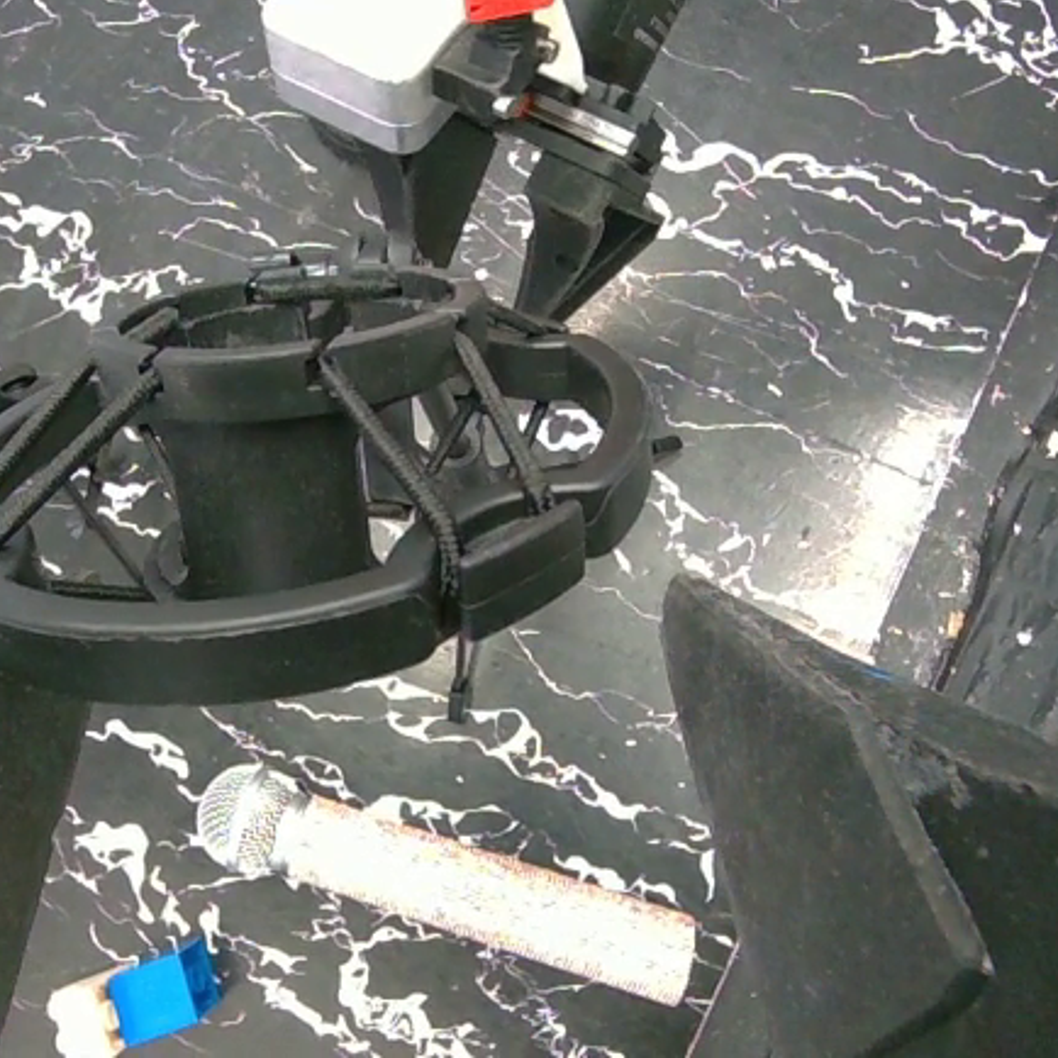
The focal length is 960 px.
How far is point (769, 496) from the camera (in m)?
0.479
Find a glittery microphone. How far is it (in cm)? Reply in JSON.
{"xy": [262, 827], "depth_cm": 44.2}
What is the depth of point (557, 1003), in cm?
44.8
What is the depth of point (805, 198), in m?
0.508
